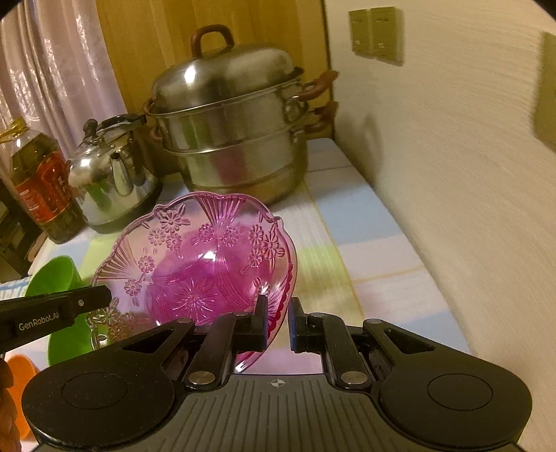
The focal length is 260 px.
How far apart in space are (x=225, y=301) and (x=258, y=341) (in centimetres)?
11.9

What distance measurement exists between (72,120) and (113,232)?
132.5 cm

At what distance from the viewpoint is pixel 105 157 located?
42.9cm

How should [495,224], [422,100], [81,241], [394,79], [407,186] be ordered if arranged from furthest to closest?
[81,241]
[407,186]
[394,79]
[422,100]
[495,224]

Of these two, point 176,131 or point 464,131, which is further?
point 176,131

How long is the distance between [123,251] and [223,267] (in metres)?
0.095

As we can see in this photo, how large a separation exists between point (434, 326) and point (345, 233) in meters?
0.205

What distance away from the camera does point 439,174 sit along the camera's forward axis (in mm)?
279

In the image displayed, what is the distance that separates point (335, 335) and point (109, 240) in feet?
1.925

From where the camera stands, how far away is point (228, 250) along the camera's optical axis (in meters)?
0.213

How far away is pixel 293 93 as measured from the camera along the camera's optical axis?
0.353 metres

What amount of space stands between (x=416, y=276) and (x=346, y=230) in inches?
5.42

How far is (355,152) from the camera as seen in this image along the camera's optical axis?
21.78 inches

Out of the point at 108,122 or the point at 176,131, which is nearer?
the point at 176,131

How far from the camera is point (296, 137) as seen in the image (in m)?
0.409

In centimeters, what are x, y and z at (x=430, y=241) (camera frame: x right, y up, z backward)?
(22.4, 0.0, -33.4)

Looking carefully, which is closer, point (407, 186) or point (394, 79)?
point (394, 79)

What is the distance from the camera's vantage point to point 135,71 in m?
0.447

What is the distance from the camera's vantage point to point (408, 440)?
3.4 centimetres

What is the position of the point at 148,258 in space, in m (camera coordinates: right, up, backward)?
(-0.116, -0.015, -0.212)

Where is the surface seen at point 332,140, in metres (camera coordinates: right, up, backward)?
(0.146, 0.269, -0.647)

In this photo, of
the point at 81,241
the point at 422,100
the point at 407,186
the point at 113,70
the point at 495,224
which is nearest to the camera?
the point at 495,224

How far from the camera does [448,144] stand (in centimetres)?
24.4
